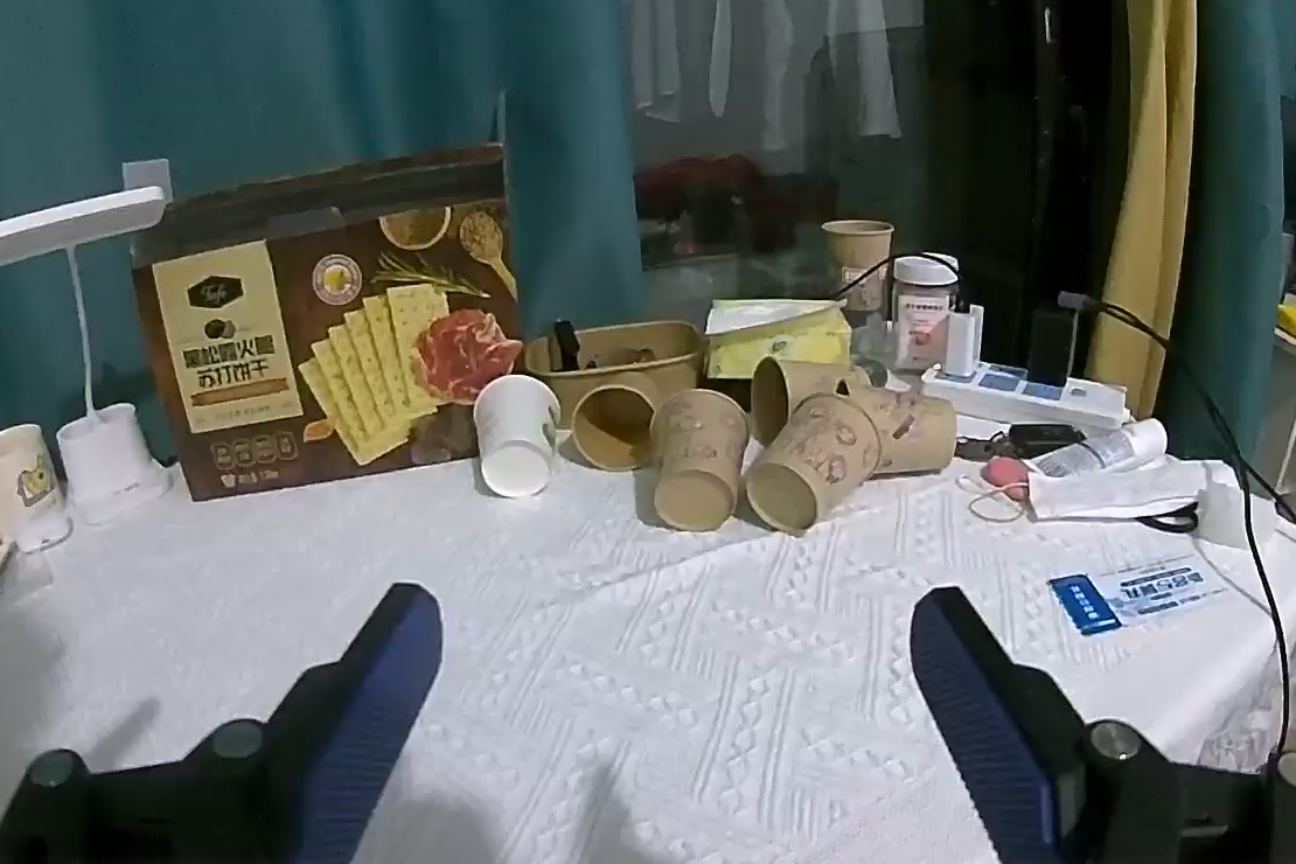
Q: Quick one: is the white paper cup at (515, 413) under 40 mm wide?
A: no
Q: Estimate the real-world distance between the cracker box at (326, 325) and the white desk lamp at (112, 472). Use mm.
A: 285 mm
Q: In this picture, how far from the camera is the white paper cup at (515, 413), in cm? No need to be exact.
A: 56 cm
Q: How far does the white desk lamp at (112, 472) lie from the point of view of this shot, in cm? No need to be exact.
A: 53 cm
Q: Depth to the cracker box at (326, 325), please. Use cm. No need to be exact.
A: 54 cm
